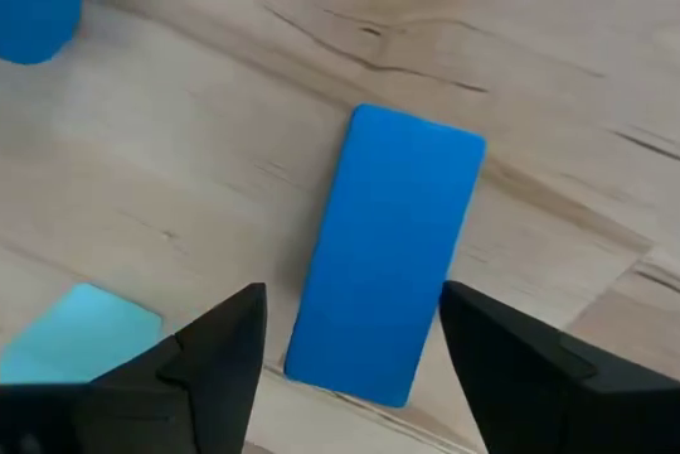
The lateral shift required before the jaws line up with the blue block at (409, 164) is 8 mm right.
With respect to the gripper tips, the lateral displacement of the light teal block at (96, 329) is 77 mm left.
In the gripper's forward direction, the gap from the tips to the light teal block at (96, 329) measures 5 mm.
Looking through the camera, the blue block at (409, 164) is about 88 mm away.
